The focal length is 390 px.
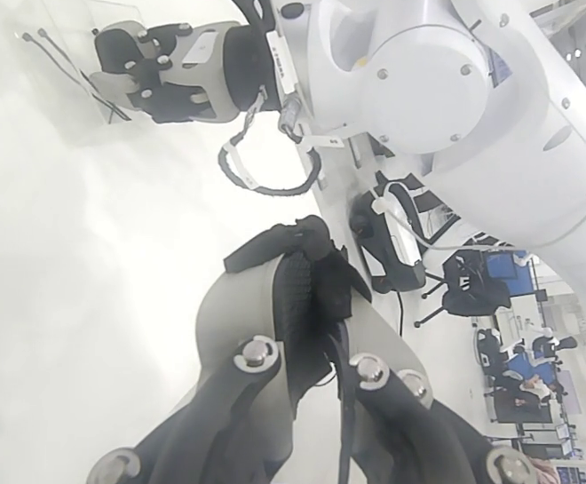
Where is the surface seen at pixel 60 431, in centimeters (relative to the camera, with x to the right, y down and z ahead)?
(-15.4, 12.8, 27.1)

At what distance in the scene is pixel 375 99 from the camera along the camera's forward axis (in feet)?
0.80

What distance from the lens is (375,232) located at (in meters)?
2.35

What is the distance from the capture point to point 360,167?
2809mm

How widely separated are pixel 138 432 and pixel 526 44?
37.4 cm

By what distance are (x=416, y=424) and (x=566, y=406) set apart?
19.364 ft

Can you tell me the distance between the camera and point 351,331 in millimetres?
103

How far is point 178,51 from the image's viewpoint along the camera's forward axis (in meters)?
0.30

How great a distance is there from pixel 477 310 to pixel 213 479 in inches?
125.39

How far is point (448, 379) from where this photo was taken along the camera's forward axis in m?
3.52

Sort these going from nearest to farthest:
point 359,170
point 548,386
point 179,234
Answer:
point 179,234, point 359,170, point 548,386

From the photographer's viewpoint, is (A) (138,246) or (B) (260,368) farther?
(A) (138,246)

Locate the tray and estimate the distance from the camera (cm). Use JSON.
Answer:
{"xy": [60, 10], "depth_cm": 35.1}

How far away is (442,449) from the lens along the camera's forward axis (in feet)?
0.23

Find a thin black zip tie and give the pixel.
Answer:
(342, 416)

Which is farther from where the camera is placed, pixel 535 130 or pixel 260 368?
pixel 535 130

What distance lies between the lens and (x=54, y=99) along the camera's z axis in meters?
0.33

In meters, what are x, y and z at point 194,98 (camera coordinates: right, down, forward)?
(-0.067, -0.100, 0.295)

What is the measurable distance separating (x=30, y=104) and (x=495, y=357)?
5183 millimetres
